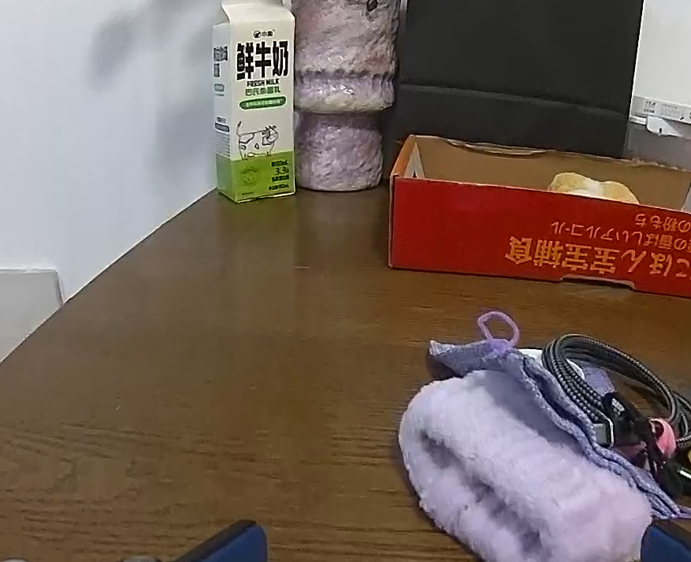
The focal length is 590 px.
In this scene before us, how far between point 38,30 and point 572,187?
0.795 metres

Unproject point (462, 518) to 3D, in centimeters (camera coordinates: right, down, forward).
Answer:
(3.9, 8.2, 18.8)

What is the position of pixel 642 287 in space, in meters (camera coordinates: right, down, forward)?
(0.227, -0.001, 0.413)

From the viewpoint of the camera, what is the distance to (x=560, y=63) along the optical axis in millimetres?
573

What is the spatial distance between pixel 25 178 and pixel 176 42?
338mm

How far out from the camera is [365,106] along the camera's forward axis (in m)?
0.624

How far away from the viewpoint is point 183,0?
2.366 feet

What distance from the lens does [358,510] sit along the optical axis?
21.5cm

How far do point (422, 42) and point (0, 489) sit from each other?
560 mm

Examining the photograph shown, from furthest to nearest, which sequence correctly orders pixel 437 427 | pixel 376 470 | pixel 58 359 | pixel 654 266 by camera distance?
pixel 654 266 → pixel 58 359 → pixel 376 470 → pixel 437 427

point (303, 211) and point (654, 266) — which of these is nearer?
point (654, 266)

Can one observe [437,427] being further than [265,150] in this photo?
No

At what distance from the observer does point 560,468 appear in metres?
0.175

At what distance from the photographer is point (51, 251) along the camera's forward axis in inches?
35.10

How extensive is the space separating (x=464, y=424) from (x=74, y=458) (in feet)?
0.591

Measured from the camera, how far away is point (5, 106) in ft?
2.659

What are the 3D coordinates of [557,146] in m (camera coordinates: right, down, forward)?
(0.224, -0.153, 0.602)

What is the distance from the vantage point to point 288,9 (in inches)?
23.35

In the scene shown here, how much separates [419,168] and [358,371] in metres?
0.323

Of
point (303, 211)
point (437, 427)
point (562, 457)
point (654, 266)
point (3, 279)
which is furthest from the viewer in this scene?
point (3, 279)

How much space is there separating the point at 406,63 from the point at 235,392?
1.455 ft

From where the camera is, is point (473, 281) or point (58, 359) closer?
point (58, 359)

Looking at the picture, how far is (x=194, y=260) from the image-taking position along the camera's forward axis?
0.473 metres
